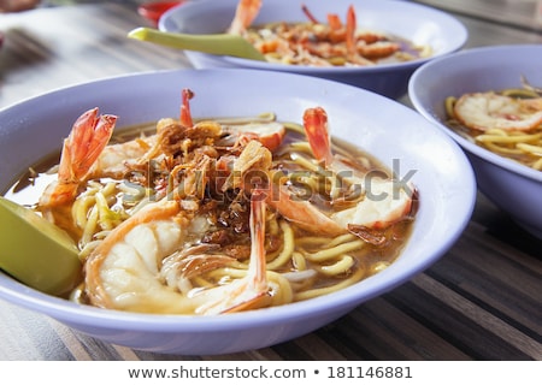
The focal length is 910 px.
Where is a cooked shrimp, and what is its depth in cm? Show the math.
Location: (170, 265)
Endpoints: (86, 265), (283, 282)
Span in the image = √((283 - 86)² + (282 - 265)²) = 198 px
Physical span ≈ 7.7 cm
Distance = focal length · physical span / span in the image = 910 · 7.7 / 198 = 35.4 cm
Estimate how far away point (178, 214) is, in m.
0.381
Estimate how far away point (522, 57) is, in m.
0.540
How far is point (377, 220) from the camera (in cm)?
38.9
